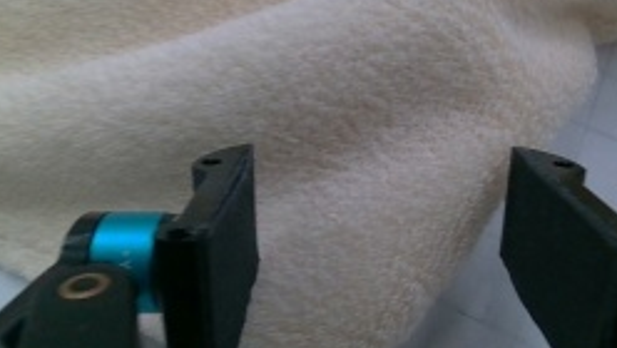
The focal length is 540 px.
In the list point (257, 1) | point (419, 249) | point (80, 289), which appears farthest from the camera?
point (257, 1)

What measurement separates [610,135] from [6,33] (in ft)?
0.54

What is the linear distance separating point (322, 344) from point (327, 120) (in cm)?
4.5

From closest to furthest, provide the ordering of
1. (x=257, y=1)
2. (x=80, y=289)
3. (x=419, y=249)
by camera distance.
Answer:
(x=80, y=289)
(x=419, y=249)
(x=257, y=1)

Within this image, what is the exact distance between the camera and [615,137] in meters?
0.14

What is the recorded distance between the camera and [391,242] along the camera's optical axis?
9.9 centimetres

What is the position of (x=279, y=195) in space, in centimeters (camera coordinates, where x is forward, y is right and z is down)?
(11.0, -0.6, 0.4)

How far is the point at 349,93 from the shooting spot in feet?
0.34

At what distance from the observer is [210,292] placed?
7.1 centimetres

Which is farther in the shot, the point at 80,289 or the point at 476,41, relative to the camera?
the point at 476,41

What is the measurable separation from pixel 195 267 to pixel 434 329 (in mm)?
67

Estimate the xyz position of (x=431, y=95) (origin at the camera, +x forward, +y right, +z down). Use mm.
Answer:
(107, 25, -16)

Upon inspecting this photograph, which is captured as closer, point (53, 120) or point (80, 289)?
point (80, 289)

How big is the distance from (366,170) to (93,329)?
61 millimetres

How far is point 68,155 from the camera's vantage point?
0.11 meters

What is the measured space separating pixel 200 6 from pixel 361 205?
7.5cm

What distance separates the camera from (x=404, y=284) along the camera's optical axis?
97mm

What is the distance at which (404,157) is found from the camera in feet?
0.35

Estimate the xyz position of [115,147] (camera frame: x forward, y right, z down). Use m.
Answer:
(0.111, -0.039, -0.005)

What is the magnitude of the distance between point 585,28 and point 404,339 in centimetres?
8.4

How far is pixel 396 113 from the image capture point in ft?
0.35

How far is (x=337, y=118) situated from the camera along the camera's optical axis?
0.11m
